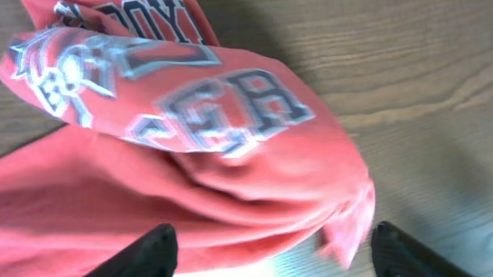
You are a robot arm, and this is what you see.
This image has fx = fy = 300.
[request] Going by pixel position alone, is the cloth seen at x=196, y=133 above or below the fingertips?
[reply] above
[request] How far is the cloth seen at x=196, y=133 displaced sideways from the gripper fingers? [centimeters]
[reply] left: 4.5
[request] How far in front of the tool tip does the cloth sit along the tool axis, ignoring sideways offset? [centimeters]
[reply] 8.2
